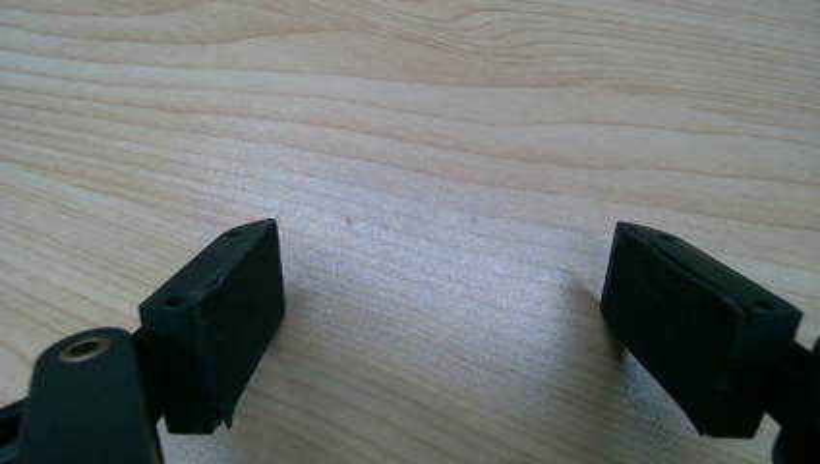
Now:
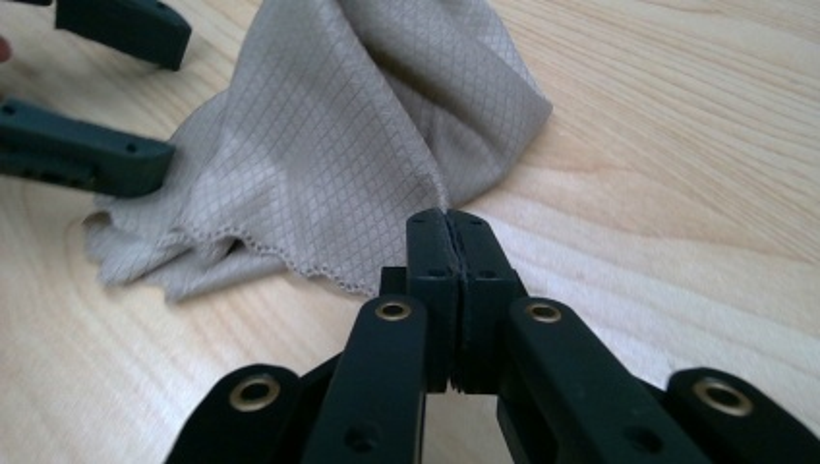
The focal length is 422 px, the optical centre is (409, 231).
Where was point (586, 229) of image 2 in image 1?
[169, 50]
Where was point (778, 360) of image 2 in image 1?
[315, 97]
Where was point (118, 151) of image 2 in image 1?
moved
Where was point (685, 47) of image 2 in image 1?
out of view
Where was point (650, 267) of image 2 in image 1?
[221, 63]
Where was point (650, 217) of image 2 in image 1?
[226, 29]
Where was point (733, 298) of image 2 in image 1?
[287, 67]
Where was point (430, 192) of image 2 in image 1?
out of view
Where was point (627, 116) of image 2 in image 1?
out of view
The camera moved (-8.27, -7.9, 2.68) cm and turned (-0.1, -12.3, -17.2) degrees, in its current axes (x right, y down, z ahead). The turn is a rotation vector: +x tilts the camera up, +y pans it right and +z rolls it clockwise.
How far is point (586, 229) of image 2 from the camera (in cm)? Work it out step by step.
Same point in image 1: (169, 50)
Lens distortion: small
Without the rotation = (169, 50) rotated by (0.1, 12.3, 17.2) degrees = (333, 18)
Shift in x = 333 - 586 = -253 px
Pixels from centre = 333 - 409 = -76 px
Depth = (focal length * move right - pixels from centre * move ahead) / shift = (422 * (-8.27) - (-76) * 2.68) / (-253) = (-3489.94 - (-203.68)) / (-253) = -3286.26 / (-253) = 13.0 cm
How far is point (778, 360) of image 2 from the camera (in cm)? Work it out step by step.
Same point in image 1: (315, 97)
Lens distortion: small
Without the rotation = (315, 97) rotated by (0.1, 12.3, 17.2) degrees = (449, 90)
Shift in x = 449 - 778 = -329 px
Pixels from centre = 449 - 409 = 40 px
Depth = (focal length * move right - pixels from centre * move ahead) / shift = (422 * (-8.27) - 40 * 2.68) / (-329) = (-3489.94 - 107.2) / (-329) = -3597.14 / (-329) = 10.9 cm
